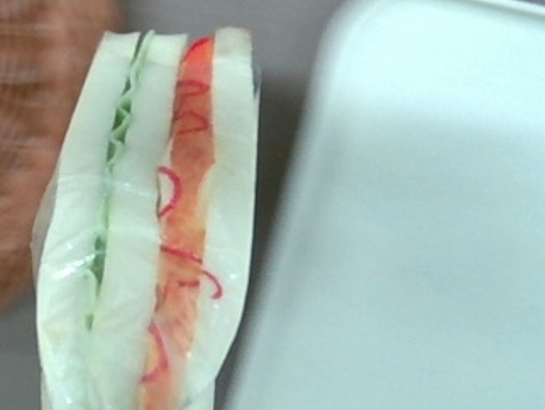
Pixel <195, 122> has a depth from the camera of 15.7 cm.
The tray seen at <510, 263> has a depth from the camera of 33.0 cm.
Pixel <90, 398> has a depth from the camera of 12.5 cm.
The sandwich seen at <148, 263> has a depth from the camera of 13.6 cm.
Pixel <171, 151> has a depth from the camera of 15.1 cm.
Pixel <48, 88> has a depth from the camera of 28.2 cm.
